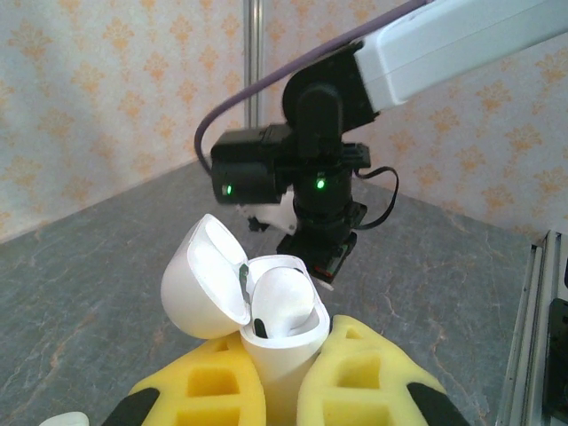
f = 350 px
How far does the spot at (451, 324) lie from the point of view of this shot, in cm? About 46.5 cm.
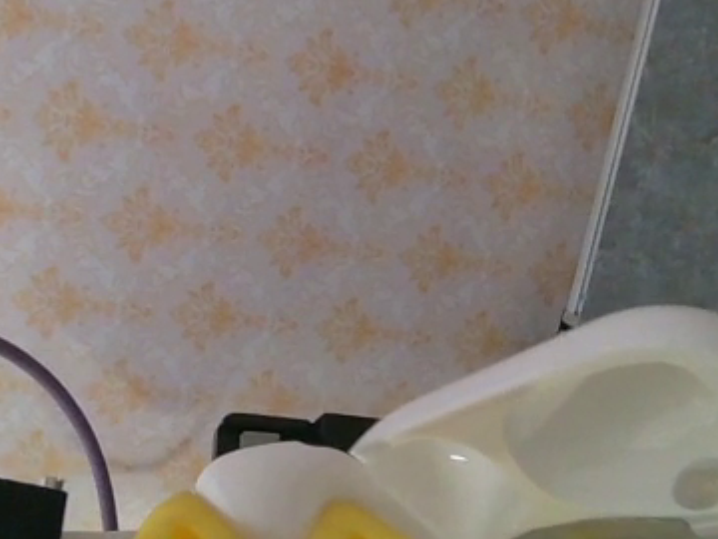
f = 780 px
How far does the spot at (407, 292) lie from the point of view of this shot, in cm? About 68.7 cm.
